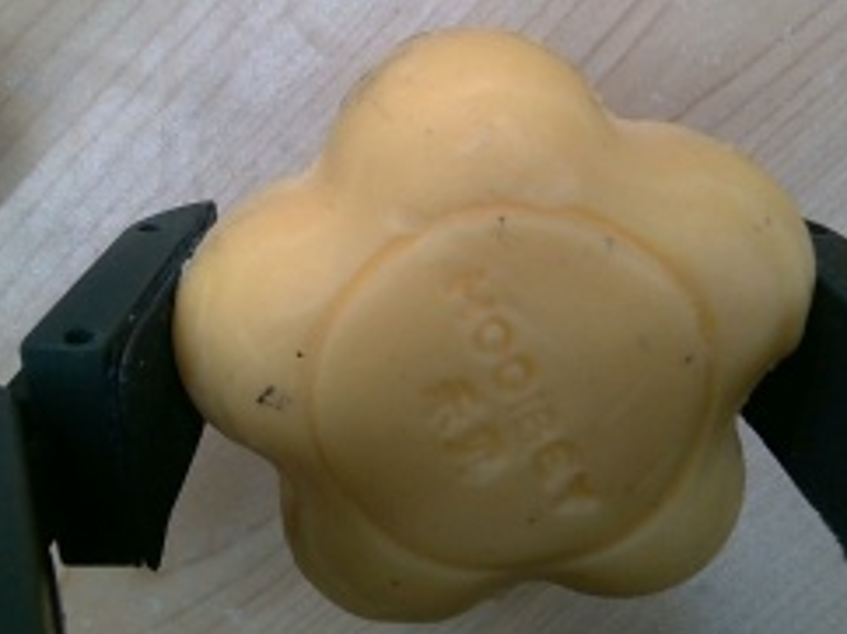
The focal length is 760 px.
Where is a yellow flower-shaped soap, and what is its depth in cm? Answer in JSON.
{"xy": [491, 309], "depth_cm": 6.3}
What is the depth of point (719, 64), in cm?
12.0
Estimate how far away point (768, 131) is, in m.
0.121
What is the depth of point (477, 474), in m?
0.066
